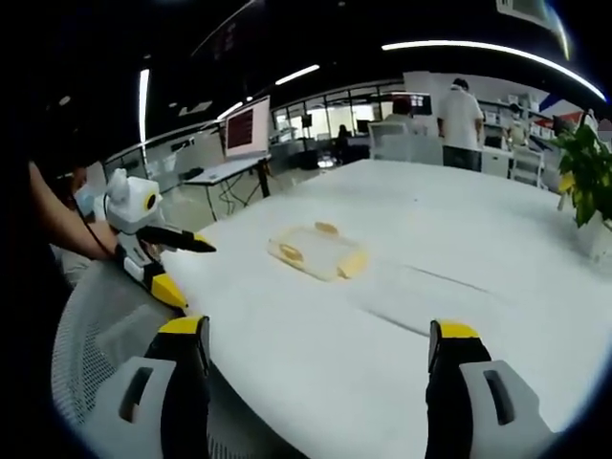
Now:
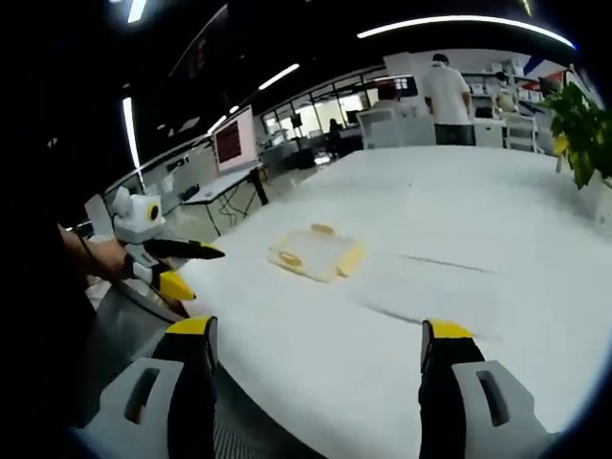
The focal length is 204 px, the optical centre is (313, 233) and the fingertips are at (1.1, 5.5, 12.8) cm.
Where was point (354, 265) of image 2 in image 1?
[358, 269]
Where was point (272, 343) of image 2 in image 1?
[265, 339]
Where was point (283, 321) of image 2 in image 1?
[279, 317]
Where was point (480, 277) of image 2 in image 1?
[481, 296]
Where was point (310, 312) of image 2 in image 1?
[308, 309]
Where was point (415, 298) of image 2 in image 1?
[418, 308]
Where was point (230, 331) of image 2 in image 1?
[222, 323]
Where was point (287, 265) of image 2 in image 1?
[287, 259]
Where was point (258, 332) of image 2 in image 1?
[251, 326]
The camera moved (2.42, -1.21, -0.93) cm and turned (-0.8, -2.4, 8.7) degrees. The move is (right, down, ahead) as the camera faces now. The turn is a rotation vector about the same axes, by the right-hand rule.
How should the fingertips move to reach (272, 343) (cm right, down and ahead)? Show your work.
In image 1: (265, 339)
Lens distortion: too large to triangulate
Depth ≈ 23.8 cm
Right of the camera ≈ -5.5 cm
Down from the camera ≈ 14.7 cm
From the fingertips = (right, down, depth) − fingertips = (-5.5, 14.7, 23.8) − (1.1, 5.5, 12.8) = (-6.6, 9.2, 11.0) cm
If I closed now, would that point be between the fingertips? no
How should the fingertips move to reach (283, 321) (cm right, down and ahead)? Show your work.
In image 1: (279, 317)
Lens distortion: small
Without the rotation = (279, 317) rotated by (0.8, 2.4, -8.7) degrees = (301, 317)
Disparity in x = 301 − 283 = 18 px
Pixels from centre = 301 − 313 = -12 px
Depth = (focal length × move right − pixels from centre × move ahead) / disparity = (204 × 2.42 − (-12) × (-0.93)) / 18 = (493.68 − 11.16) / 18 = 482.52 / 18 = 26.8 cm
Right of the camera ≈ -4.3 cm
Down from the camera ≈ 12.6 cm
From the fingertips = (right, down, depth) − fingertips = (-4.3, 12.6, 26.8) − (1.1, 5.5, 12.8) = (-5.4, 7.1, 14.0) cm
If I closed now, would that point be between the fingertips? no
